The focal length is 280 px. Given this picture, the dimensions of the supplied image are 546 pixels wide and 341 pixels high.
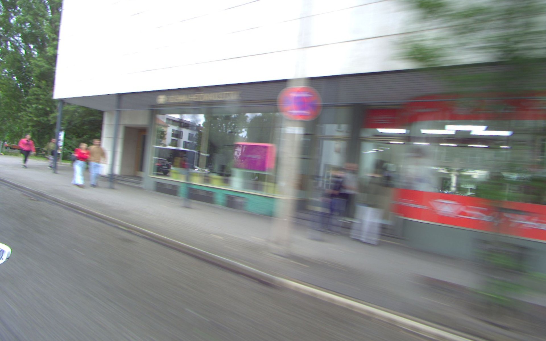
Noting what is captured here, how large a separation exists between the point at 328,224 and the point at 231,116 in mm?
7001

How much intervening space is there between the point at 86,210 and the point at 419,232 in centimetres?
827

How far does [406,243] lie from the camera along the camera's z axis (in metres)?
7.04

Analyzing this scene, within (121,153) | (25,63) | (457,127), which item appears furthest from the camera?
(25,63)

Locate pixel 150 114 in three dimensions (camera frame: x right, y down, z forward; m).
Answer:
(-5.50, -2.70, 12.45)

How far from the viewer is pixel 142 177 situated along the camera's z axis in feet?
49.1

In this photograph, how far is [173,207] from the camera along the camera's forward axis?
8760mm

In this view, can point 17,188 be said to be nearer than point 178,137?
Yes

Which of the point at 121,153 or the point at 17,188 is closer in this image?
the point at 17,188

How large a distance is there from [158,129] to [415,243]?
10.8 metres

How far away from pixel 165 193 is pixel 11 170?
780 cm

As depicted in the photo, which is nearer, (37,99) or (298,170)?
(298,170)

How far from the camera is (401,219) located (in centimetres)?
728

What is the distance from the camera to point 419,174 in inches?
276

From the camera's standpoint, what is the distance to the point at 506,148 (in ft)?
11.7

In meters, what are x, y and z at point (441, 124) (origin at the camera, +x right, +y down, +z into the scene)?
(4.02, -1.24, 6.75)

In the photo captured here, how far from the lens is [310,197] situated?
938cm

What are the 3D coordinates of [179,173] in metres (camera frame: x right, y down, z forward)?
(-4.83, -0.24, 14.34)

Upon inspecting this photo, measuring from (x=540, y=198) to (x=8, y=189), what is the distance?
14.8 m

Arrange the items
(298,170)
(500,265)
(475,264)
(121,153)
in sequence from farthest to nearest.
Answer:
(121,153) > (298,170) > (475,264) > (500,265)

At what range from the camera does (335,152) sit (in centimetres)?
1089

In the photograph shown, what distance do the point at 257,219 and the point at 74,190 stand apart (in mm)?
6575

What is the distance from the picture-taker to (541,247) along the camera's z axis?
18.6ft
